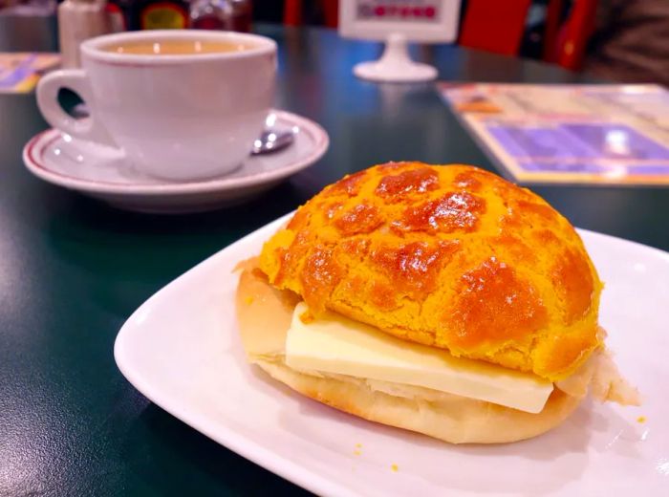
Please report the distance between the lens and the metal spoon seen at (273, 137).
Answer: 48.9 centimeters
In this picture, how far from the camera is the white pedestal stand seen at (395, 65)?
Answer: 72.8 centimeters
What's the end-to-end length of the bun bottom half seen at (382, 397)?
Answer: 10.4 centimeters
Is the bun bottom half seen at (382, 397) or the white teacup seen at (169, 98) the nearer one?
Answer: the bun bottom half
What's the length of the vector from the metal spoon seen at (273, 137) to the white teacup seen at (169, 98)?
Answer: 9.0 centimeters
